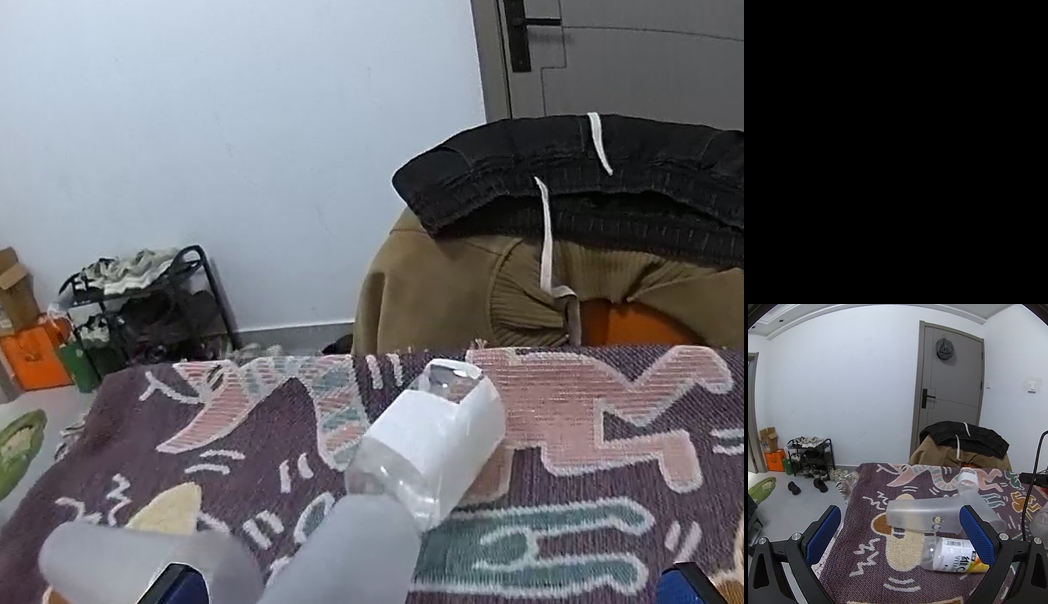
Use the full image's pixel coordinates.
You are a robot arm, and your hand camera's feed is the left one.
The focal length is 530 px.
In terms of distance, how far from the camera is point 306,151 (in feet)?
5.445

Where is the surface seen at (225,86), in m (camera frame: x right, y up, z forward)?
(-0.481, 0.719, 1.600)

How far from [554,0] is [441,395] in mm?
1384

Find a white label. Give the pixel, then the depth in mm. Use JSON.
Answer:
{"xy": [430, 448], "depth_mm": 282}

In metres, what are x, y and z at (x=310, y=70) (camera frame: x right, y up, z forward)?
(-0.200, 0.721, 1.526)

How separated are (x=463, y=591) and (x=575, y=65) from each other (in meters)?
1.459

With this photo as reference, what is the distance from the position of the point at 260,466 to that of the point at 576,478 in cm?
23.1

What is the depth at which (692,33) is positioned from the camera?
1.179m

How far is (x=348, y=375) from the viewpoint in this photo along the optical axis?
16.05 inches

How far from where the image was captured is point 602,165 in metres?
0.527

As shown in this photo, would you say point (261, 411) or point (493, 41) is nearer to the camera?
point (261, 411)

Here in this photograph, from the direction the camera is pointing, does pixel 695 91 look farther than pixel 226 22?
No

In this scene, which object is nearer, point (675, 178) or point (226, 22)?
point (675, 178)

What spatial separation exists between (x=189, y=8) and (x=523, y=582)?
1809mm

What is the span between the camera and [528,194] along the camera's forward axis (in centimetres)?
54.7

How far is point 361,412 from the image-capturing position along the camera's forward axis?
0.402 metres

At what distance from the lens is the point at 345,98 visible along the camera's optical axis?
1.548 meters

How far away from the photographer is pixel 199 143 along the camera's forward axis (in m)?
1.713
